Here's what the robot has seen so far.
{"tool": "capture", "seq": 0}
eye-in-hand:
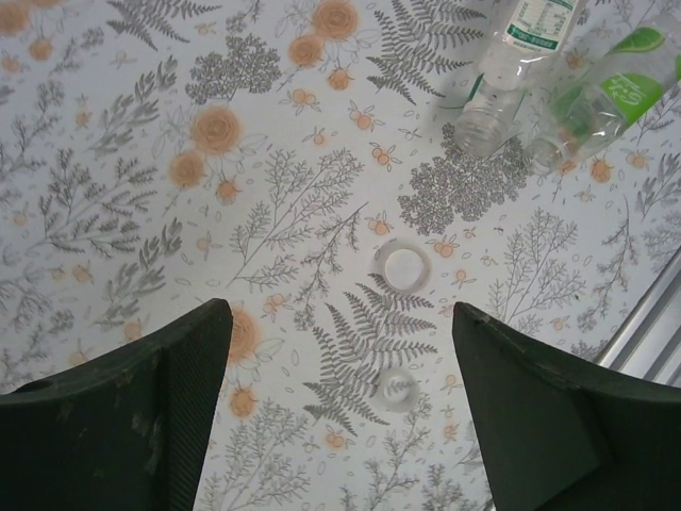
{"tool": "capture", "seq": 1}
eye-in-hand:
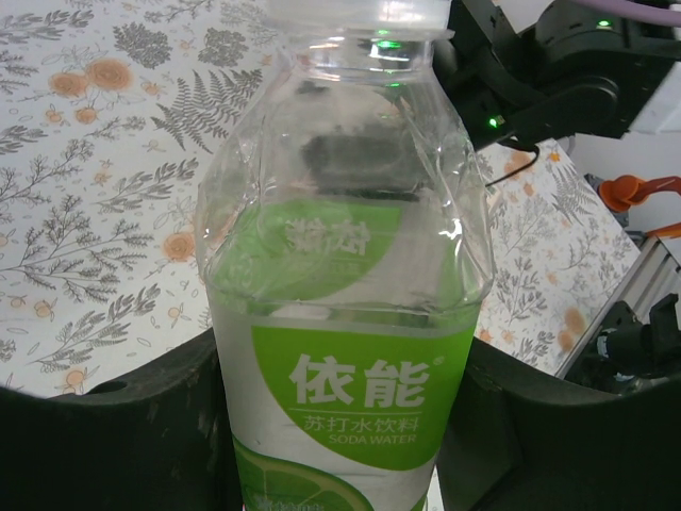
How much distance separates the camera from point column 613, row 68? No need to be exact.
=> ~224 millimeters.
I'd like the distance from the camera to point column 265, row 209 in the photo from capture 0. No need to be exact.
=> ~353 millimeters.
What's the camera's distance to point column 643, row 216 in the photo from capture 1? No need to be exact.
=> ~759 millimeters.
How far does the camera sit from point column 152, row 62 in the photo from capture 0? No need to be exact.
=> ~357 millimeters.
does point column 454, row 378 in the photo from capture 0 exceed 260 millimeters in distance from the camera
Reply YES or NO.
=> YES.
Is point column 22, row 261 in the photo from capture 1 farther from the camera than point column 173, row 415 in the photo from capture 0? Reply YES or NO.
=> YES.
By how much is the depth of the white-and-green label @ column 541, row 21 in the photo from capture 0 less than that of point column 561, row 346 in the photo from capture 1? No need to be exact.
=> 236 millimeters.
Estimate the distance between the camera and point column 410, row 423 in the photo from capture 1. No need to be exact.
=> ~86 millimeters.
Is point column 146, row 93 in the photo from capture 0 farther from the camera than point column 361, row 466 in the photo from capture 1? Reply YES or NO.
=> YES.
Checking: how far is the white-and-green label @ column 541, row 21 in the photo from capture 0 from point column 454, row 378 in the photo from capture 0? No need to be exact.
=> ~295 millimeters.
